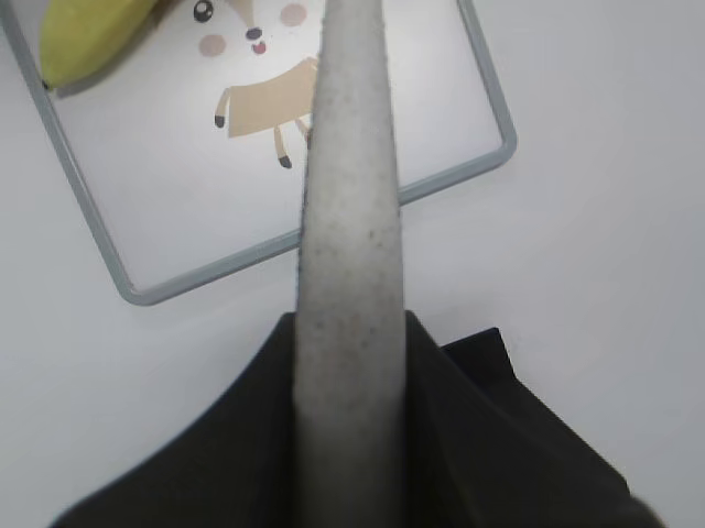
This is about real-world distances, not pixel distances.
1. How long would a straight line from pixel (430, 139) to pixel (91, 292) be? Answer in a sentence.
The vector from pixel (430, 139) to pixel (91, 292) has a length of 8 inches.
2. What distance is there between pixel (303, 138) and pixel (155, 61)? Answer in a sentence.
The direct distance between pixel (303, 138) and pixel (155, 61) works out to 3 inches.
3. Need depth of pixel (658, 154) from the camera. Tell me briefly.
The range from the camera to pixel (658, 154) is 12 inches.
